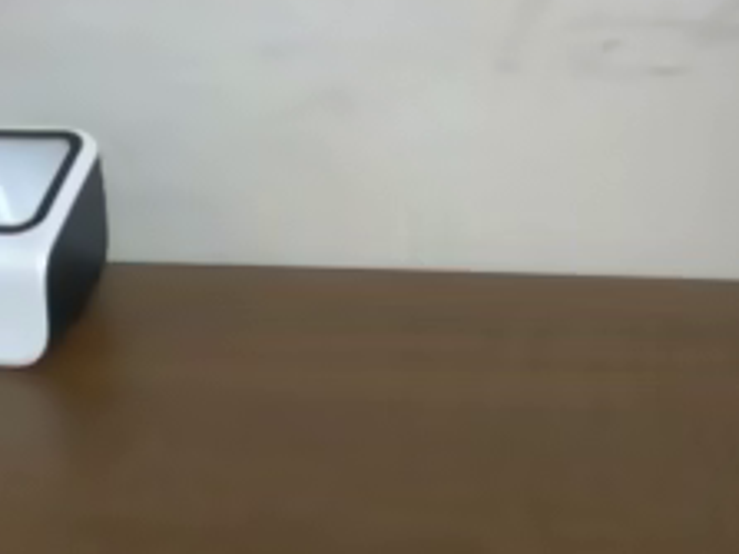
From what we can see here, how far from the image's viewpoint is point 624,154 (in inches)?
23.61

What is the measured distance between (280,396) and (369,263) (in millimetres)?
158

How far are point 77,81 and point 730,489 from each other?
40.6 cm

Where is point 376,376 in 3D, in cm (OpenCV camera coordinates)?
(0.2, 4.8, 52.1)

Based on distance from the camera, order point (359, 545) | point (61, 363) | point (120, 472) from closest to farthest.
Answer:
point (359, 545) → point (120, 472) → point (61, 363)

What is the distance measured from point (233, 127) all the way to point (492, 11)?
0.500 ft

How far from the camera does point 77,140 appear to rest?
22.69 inches

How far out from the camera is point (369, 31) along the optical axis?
1.924ft

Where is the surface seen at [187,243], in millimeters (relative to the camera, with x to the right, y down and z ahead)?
(-111, -19, 644)

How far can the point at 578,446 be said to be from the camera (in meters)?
0.46

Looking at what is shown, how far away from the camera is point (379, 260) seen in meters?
0.64

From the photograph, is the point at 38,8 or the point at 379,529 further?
the point at 38,8

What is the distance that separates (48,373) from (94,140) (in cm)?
13.4

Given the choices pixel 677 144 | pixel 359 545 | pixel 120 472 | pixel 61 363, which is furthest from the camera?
pixel 677 144

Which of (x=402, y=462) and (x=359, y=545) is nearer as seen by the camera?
(x=359, y=545)

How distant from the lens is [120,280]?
62.2 centimetres

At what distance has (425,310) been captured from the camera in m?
0.59

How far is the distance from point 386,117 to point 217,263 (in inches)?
5.30

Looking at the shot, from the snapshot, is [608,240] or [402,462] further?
[608,240]

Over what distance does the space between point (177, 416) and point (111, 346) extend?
8.3cm

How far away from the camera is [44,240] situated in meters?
0.52

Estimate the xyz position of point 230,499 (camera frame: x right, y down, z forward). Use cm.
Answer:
(-5.7, 9.0, 42.5)

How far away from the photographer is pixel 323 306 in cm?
59.2
